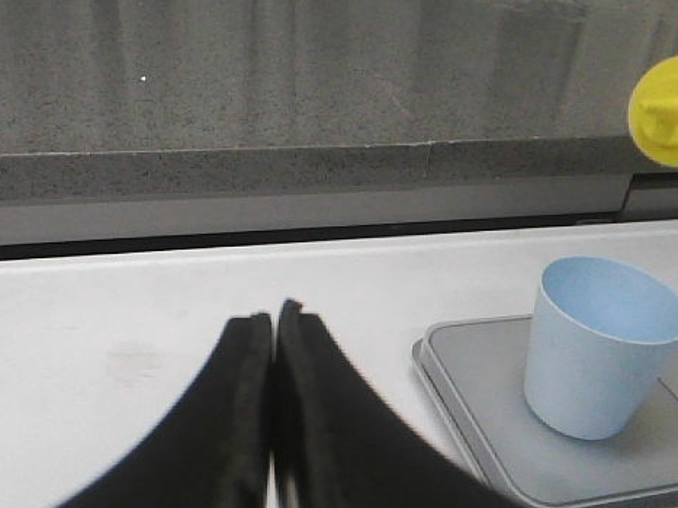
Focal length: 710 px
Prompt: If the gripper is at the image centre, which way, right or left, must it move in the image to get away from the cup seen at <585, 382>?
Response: left

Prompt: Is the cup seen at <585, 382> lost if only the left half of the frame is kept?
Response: yes

